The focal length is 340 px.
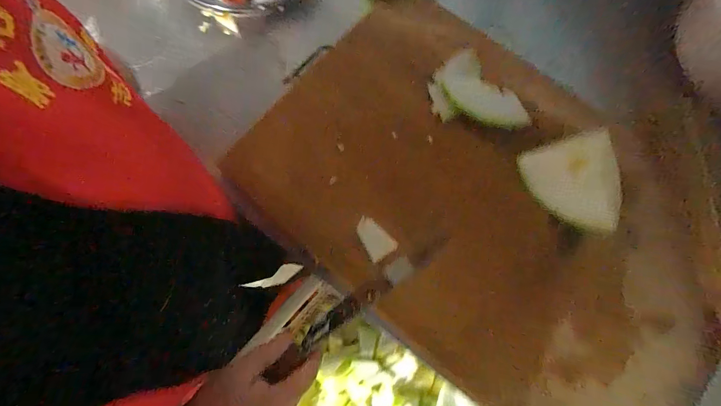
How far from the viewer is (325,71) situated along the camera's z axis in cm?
53.9

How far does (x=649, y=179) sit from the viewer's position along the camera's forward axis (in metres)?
0.46

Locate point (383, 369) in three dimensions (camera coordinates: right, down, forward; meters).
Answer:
(0.045, 0.324, 0.662)

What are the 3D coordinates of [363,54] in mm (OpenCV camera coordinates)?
(5, -233, 534)

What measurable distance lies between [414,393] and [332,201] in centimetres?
43.6

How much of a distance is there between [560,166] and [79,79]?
472 mm

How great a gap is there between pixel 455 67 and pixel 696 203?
1.201 ft

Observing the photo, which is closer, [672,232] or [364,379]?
[672,232]

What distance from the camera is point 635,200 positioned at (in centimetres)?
46.7

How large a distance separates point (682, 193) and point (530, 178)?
0.20m

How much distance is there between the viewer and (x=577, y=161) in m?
0.42

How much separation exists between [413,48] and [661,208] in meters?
0.41

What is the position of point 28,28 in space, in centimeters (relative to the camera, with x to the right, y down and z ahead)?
(-15.8, -8.3, 16.2)

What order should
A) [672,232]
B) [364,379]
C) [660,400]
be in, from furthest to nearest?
1. [364,379]
2. [672,232]
3. [660,400]

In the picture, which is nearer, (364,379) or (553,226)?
(553,226)

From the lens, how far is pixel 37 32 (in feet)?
0.54

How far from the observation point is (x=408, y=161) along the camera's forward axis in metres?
0.49

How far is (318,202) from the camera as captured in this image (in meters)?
0.49

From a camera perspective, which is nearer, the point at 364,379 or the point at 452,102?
the point at 452,102

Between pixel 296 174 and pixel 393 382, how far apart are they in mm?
440

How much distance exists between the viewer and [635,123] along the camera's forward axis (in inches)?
18.41

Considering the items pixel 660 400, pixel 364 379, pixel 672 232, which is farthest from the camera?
pixel 364 379

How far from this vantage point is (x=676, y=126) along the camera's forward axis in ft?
1.48
